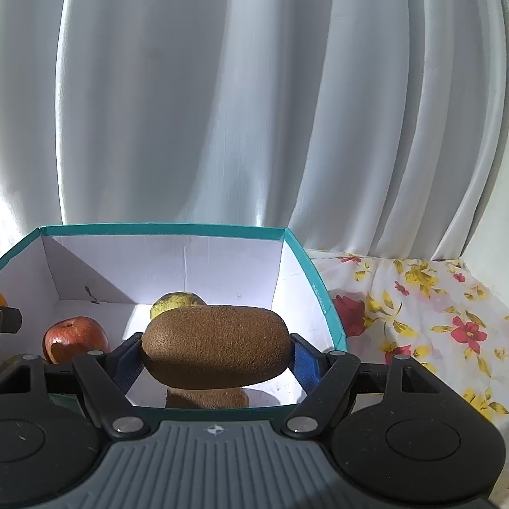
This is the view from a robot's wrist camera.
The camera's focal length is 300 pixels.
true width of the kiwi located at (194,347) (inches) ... 1.4
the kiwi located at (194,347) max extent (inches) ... 2.5
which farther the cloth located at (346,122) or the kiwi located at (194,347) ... cloth
